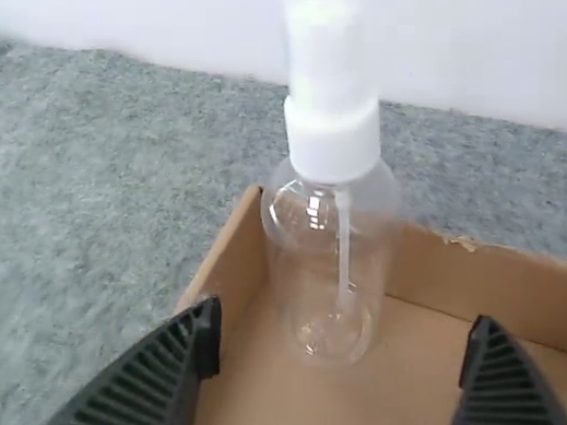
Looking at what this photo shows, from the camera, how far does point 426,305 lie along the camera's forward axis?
26.4 centimetres

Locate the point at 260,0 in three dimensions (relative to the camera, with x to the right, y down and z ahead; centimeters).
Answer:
(-1.7, -15.7, 36.7)

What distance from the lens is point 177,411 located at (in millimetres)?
93

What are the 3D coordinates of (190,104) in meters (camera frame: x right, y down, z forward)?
(-0.073, -0.085, 0.384)

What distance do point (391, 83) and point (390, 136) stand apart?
0.05 m

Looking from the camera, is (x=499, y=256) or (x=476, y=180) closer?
(x=499, y=256)

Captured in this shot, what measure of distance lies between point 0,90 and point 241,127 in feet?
0.71

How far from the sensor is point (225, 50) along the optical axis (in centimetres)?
41.3

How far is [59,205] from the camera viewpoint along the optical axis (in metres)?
0.33

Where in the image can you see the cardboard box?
(520, 283)

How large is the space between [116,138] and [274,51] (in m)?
0.14

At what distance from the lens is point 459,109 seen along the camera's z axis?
381 mm

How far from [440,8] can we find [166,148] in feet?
0.68

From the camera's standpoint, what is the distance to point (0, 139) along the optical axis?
371 millimetres

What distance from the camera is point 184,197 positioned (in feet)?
1.07

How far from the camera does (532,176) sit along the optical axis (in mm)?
336

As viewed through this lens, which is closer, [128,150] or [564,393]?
[564,393]

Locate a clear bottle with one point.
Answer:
(329, 272)

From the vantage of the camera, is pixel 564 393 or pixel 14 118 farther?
pixel 14 118
